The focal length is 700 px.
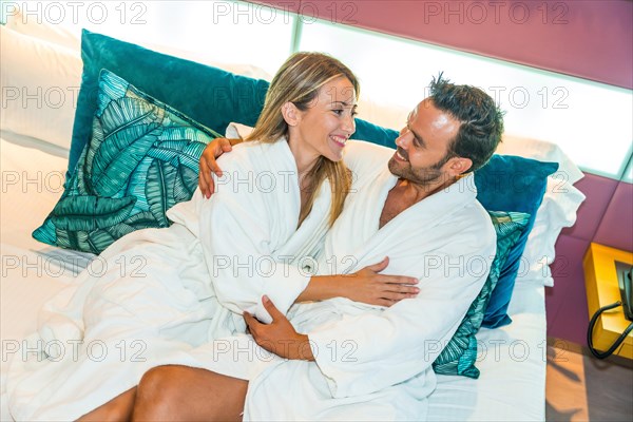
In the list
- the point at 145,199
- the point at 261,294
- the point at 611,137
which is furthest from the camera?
the point at 611,137

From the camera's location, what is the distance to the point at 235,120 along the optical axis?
84.7 inches

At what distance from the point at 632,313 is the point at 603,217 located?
0.43 meters

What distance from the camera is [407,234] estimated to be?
5.83 feet

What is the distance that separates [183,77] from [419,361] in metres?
1.13

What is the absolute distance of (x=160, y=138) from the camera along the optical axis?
1.99 metres

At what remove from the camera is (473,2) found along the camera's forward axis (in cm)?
232

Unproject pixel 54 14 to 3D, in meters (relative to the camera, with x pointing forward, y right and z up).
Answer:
(2.72, -1.02, 0.76)

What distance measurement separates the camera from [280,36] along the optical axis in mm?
2557

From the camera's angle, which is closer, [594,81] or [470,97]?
[470,97]

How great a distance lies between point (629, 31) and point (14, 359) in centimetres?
202

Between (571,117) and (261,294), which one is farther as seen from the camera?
(571,117)

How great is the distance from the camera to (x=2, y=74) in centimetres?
239

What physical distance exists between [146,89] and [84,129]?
226mm

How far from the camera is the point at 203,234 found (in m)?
1.72

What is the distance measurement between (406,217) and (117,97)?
905mm

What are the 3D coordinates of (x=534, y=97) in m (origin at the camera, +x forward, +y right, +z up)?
(2.40, 0.75, 0.39)

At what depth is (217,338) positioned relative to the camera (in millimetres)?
1692

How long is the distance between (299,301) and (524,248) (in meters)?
0.82

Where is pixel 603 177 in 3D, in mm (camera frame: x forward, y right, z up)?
(2443, 1003, 116)

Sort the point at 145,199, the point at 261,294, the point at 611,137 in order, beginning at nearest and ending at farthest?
the point at 261,294, the point at 145,199, the point at 611,137

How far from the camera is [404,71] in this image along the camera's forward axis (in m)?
2.47

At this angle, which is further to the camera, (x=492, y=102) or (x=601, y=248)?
(x=601, y=248)
